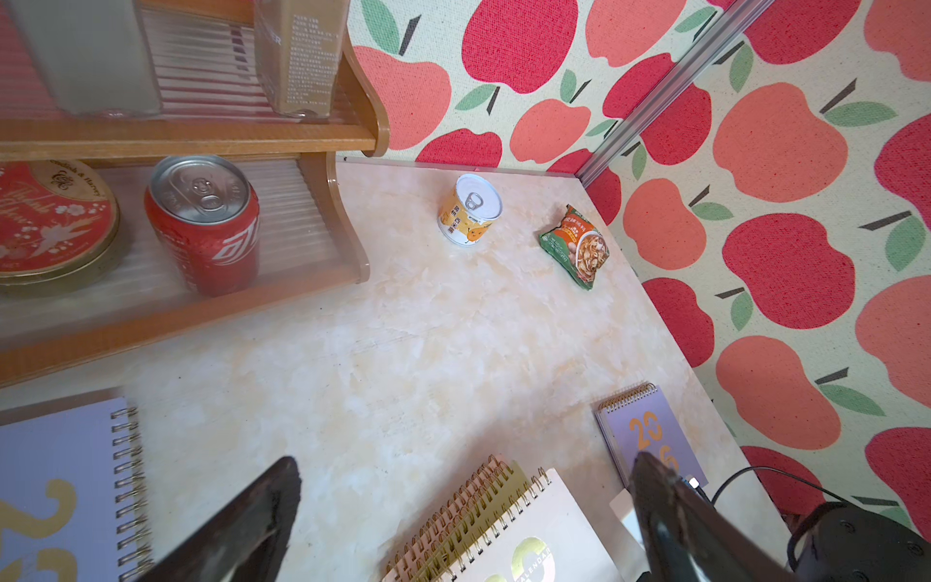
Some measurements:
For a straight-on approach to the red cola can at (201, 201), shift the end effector 17 centimetres left and 4 centimetres up.
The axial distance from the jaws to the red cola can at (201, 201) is 15 centimetres.
